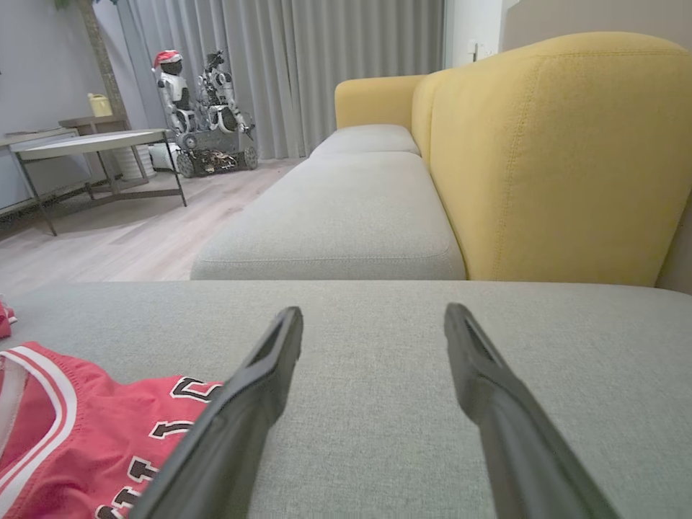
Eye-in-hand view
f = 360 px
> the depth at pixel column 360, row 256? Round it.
It's about 27 inches away.
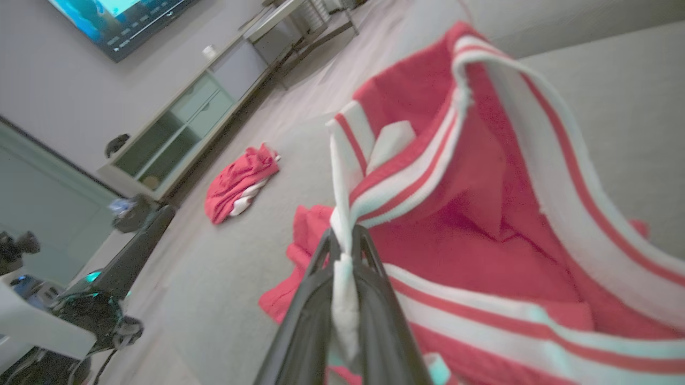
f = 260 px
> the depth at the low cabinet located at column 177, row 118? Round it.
It's about 74 inches away.
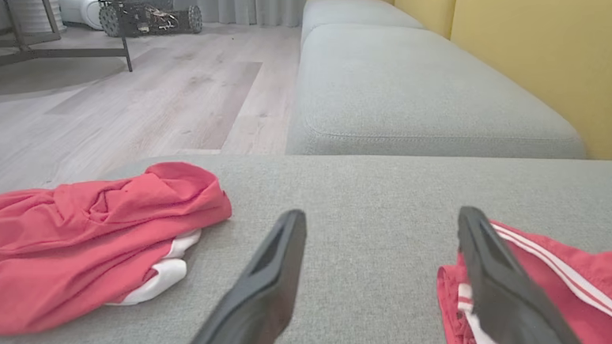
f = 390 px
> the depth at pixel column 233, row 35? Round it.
It's about 127 inches away.
